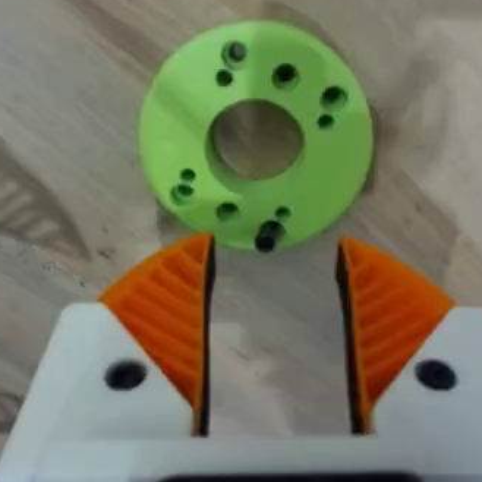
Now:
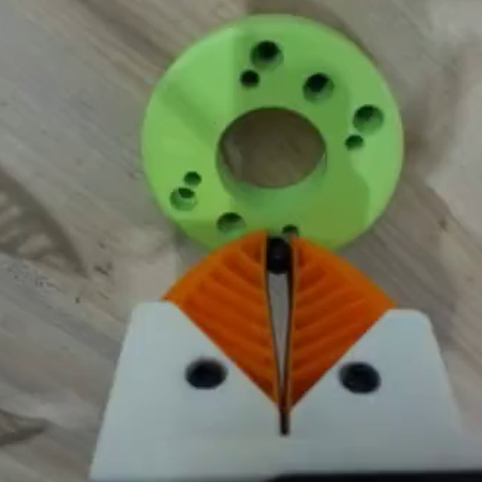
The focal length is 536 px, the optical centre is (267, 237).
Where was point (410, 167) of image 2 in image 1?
[385, 154]
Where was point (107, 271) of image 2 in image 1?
[109, 255]
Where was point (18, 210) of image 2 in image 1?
[28, 197]
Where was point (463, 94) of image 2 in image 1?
[431, 86]
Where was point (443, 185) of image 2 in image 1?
[415, 170]
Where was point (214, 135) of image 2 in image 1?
[202, 127]
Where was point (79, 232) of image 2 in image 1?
[84, 217]
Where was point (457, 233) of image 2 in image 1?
[431, 216]
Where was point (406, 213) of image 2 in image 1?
[384, 197]
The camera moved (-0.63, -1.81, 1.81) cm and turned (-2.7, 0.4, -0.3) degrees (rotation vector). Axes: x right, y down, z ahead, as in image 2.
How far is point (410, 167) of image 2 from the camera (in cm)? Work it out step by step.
Same point in image 1: (385, 154)
Lens distortion: small
Corrected for the turn = (385, 154) rotated by (2.7, -0.4, 0.3) degrees = (383, 129)
Parallax in y = 129 - 167 = -38 px
Pixels from centre = 129 - 237 = -108 px
Depth = (focal length * move down - pixels from centre * move ahead) / parallax = (536 * (-1.81) - (-108) * 1.81) / (-38) = (-970.16 - (-195.48)) / (-38) = -774.68 / (-38) = 20.4 cm
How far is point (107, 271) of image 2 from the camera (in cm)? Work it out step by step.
Same point in image 1: (109, 255)
Lens distortion: small
Corrected for the turn = (109, 255) rotated by (2.7, -0.4, 0.3) degrees = (105, 229)
Parallax in y = 229 - 271 = -42 px
Pixels from centre = 229 - 237 = -8 px
Depth = (focal length * move down - pixels from centre * move ahead) / parallax = (536 * (-1.81) - (-8) * 1.81) / (-42) = (-970.16 - (-14.48)) / (-42) = -955.68 / (-42) = 22.8 cm
